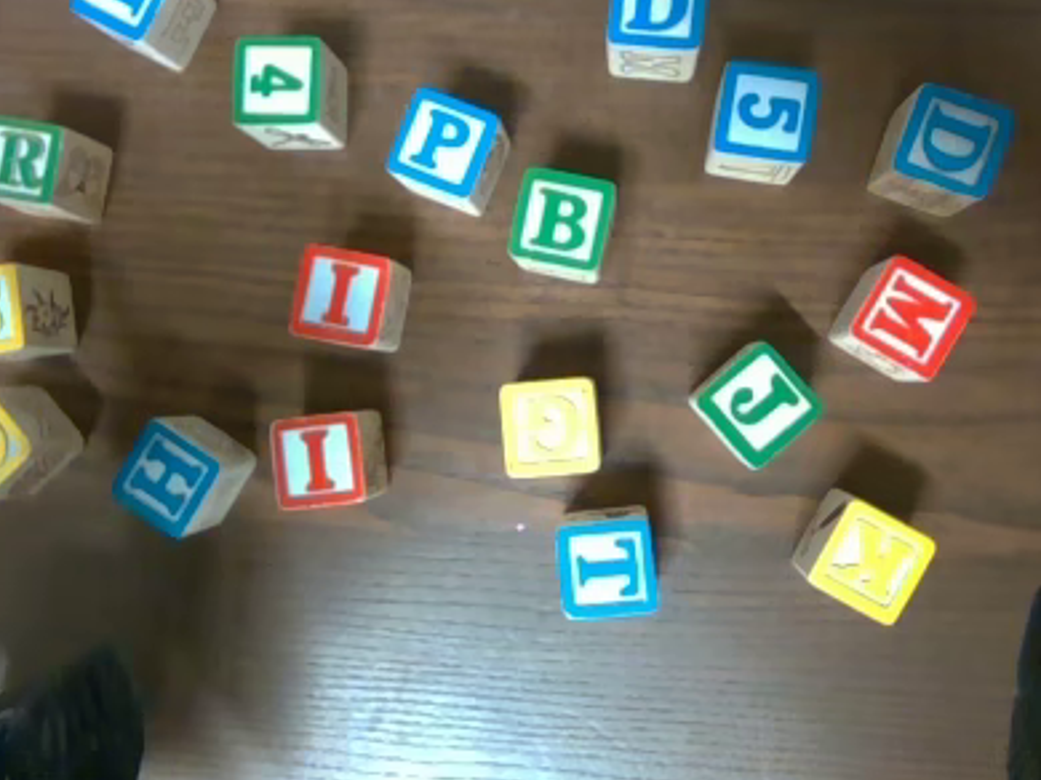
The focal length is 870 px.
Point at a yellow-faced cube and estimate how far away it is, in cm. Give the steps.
Position in the image: (551, 442)
Opposite edges: (546, 380), (554, 473)
Size in pixels = sqrt((554 - 546)^2 + (473 - 380)^2) = 93 px
True size: about 3.0 cm
Depth = focal length * true size / size in pixels = 870 * 3.0 / 93 = 28.1 cm
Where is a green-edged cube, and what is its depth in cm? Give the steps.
Position in the image: (754, 402)
Opposite edges: (723, 367), (791, 442)
Size in pixels = sqrt((791 - 723)^2 + (442 - 367)^2) = 101 px
True size: about 3.2 cm
Depth = focal length * true size / size in pixels = 870 * 3.2 / 101 = 27.6 cm
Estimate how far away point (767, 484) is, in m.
0.301
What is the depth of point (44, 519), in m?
0.324
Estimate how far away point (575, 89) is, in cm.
31.0
